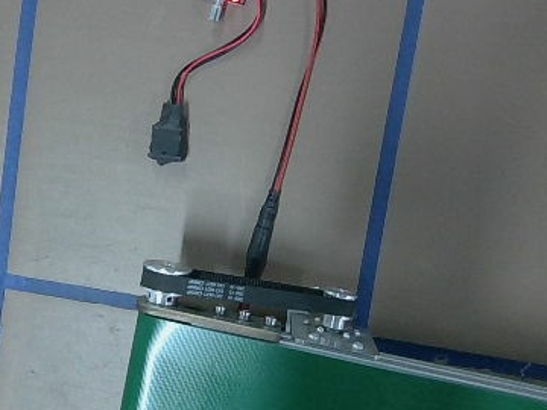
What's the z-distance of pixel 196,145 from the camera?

Roughly 44.8 cm.

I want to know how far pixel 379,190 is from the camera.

It's roughly 44.8 cm from the lens.

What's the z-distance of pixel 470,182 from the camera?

44.7 cm.

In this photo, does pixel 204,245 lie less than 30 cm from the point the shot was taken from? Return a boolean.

False

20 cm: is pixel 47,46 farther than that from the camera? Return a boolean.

True

